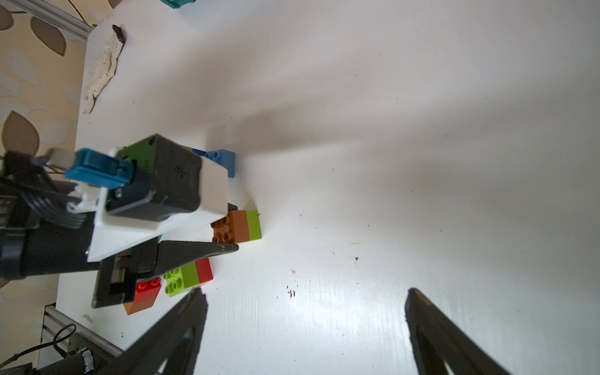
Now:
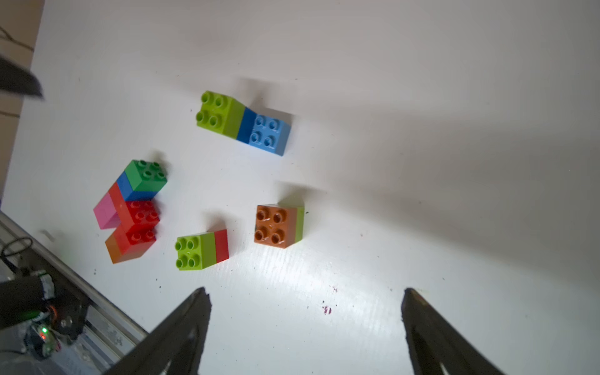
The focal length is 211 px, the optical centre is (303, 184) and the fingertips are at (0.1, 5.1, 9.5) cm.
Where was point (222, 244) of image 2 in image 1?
[205, 269]
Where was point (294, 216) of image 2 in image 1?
[243, 217]
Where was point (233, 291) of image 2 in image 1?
[221, 307]
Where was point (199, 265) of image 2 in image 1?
[181, 286]
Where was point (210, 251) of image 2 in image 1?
[191, 274]
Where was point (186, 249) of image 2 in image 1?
[172, 277]
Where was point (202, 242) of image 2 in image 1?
[182, 267]
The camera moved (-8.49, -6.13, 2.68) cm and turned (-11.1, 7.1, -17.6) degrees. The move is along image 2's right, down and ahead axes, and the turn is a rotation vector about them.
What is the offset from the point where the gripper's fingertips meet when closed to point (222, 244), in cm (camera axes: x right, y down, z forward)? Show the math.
Match in image 1: (205, 269)
Lens distortion: small
With the camera's turn undone = (205, 269) rotated by (11.1, -7.1, 17.6) degrees = (161, 192)
Disparity in x = 161 - 222 = -61 px
Pixels from centre = 161 - 303 = -142 px
Depth = (focal length × move right - pixels from centre × move ahead) / disparity = (211 × (-8.49) - (-142) × 2.68) / (-61) = (-1791.39 - (-380.56)) / (-61) = -1410.83 / (-61) = 23.1 cm
Right of the camera ≈ -8.9 cm
Down from the camera ≈ 6.2 cm
Offset = (right, down, depth) - fingertips = (-8.9, 6.2, 23.1) - (0.1, 5.1, 9.5) = (-9.0, 1.1, 13.6) cm
If I closed now, would that point be between the fingertips? no
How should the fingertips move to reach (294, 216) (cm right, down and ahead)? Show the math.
Match in image 1: (243, 217)
Lens distortion: small
With the camera's turn undone = (243, 217) rotated by (11.1, -7.1, 17.6) degrees = (213, 152)
Disparity in x = 213 - 294 = -81 px
Pixels from centre = 213 - 303 = -90 px
Depth = (focal length × move right - pixels from centre × move ahead) / disparity = (211 × (-8.49) - (-90) × 2.68) / (-81) = (-1791.39 - (-241.2)) / (-81) = -1550.19 / (-81) = 19.1 cm
Right of the camera ≈ -0.8 cm
Down from the camera ≈ 2.7 cm
Offset = (right, down, depth) - fingertips = (-0.8, 2.7, 19.1) - (0.1, 5.1, 9.5) = (-0.9, -2.4, 9.6) cm
If I closed now, would that point be between the fingertips? no
